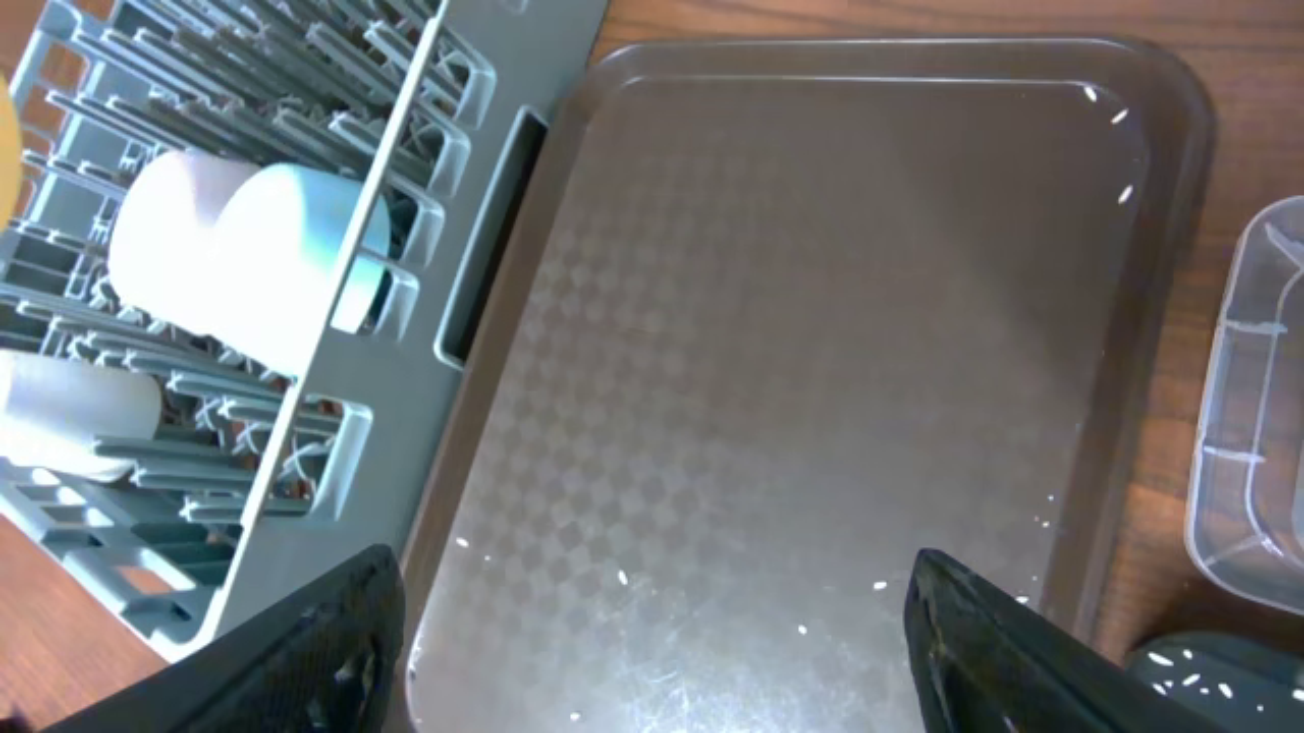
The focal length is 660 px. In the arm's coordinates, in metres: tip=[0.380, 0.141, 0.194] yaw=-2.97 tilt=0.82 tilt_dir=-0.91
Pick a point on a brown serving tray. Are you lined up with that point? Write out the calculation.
Brown serving tray: at (807, 369)
Going straight down, the gripper lands at: (864, 570)
Error right in the image ≈ -0.019 m
Error up in the image ≈ 0.085 m
Image right, in the arm's axes = (cos(yaw), sin(yaw)) = (cos(-2.97), sin(-2.97)) = (-0.985, -0.171)
Image up, in the arm's axes = (-sin(yaw), cos(yaw)) = (0.171, -0.985)
Move = error right × image right + error up × image up = -0.019 × (-0.985, -0.171) + 0.085 × (0.171, -0.985) = (0.033, -0.080) m
Target = tip + move = (0.380, 0.141) + (0.033, -0.080) = (0.413, 0.061) m
Length of the move = √(0.033² + (-0.080)²) = 0.087 m
Lined up (within 0.02 m)? 0.087 ≥ 0.02, so no
